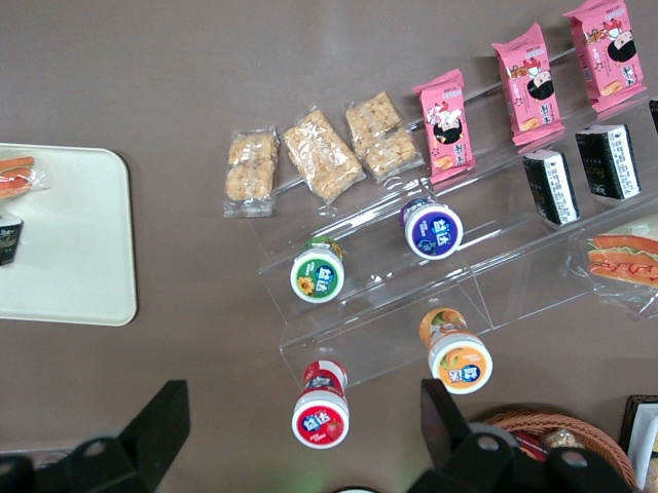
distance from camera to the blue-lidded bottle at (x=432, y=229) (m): 0.392
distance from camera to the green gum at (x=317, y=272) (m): 0.404
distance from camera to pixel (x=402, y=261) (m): 0.574
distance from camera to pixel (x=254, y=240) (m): 0.576
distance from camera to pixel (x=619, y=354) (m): 0.597
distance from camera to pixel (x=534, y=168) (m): 0.423
